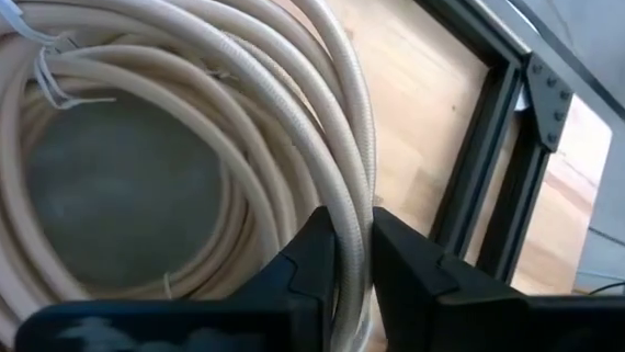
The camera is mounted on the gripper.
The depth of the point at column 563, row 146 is 32 cm.
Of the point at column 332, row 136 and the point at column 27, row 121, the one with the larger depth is the point at column 27, row 121.
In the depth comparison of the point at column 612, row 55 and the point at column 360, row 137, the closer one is the point at column 360, row 137.
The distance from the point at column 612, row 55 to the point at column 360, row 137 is 240 cm.
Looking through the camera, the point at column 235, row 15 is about 10 cm away.
